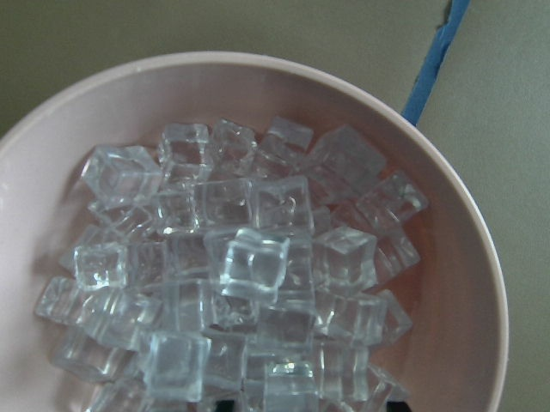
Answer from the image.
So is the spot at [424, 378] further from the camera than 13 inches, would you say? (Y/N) N
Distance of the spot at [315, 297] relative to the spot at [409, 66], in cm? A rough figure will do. 14 centimetres
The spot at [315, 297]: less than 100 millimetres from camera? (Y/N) N
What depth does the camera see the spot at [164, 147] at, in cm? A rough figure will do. 18 centimetres
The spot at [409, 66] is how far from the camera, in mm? 222 millimetres
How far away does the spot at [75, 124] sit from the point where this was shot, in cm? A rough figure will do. 14 centimetres
